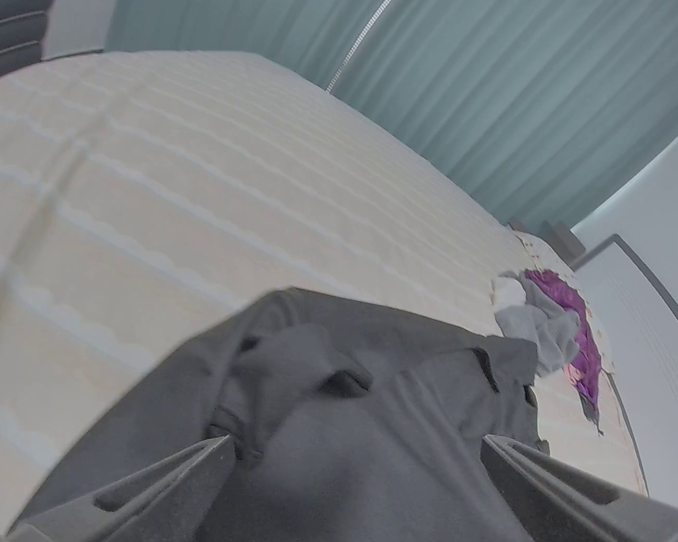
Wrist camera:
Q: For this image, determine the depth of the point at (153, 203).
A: roughly 22.9cm
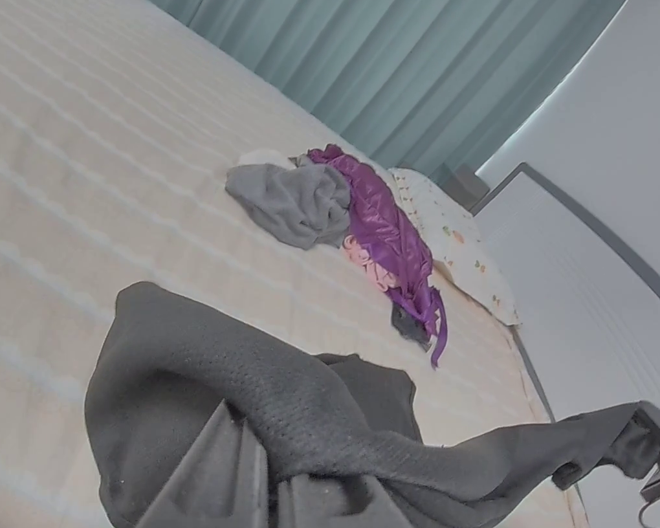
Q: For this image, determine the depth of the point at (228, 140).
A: roughly 63.3cm
